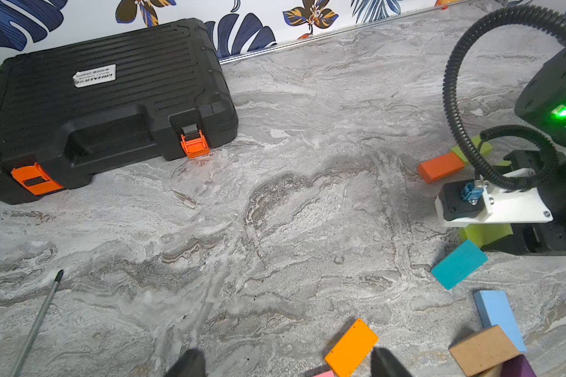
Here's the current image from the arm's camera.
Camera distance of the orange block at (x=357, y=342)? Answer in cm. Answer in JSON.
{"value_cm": 29.8}
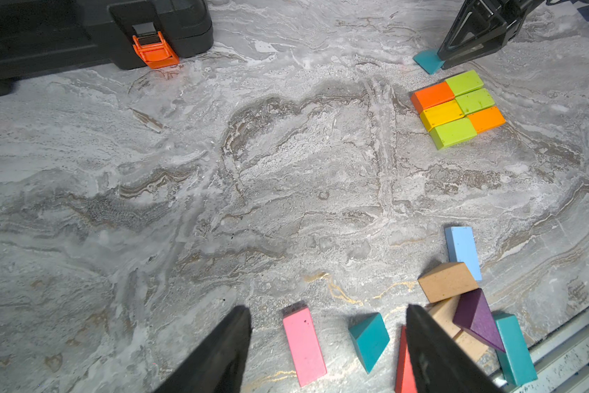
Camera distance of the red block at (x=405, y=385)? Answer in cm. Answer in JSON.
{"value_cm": 24.3}
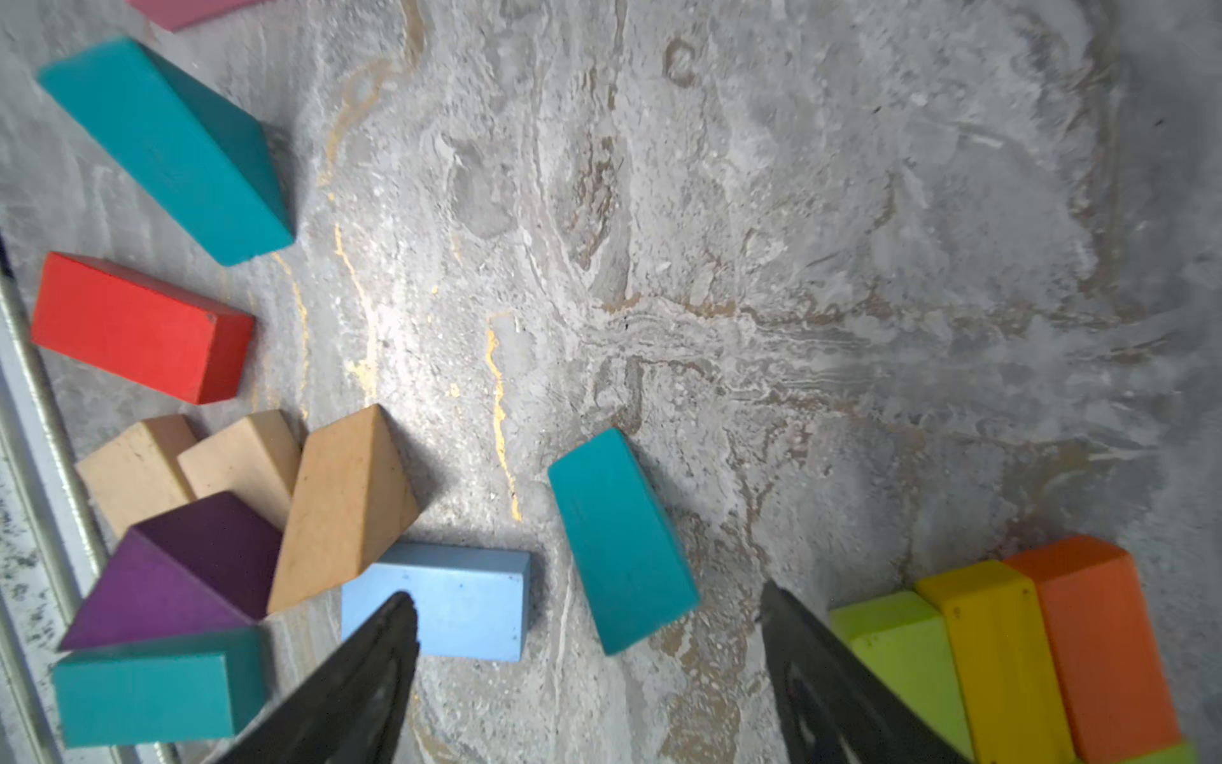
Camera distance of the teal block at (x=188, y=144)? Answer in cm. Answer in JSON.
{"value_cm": 12.3}
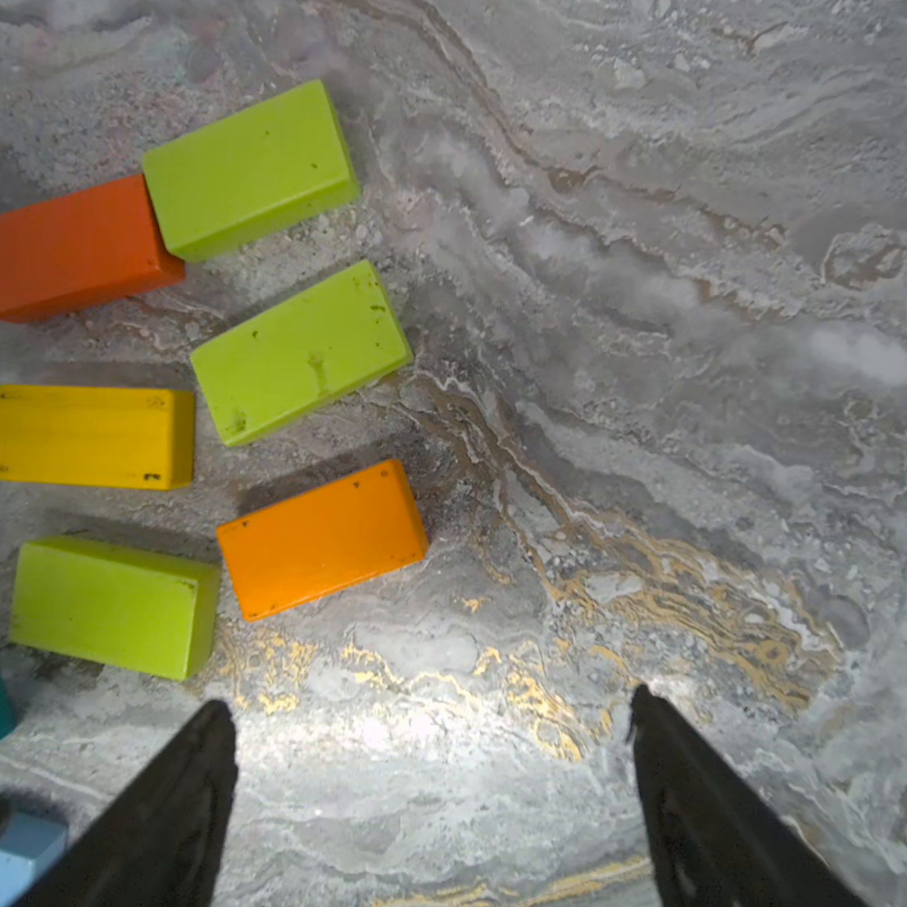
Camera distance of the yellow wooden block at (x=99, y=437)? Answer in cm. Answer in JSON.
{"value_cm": 17.2}
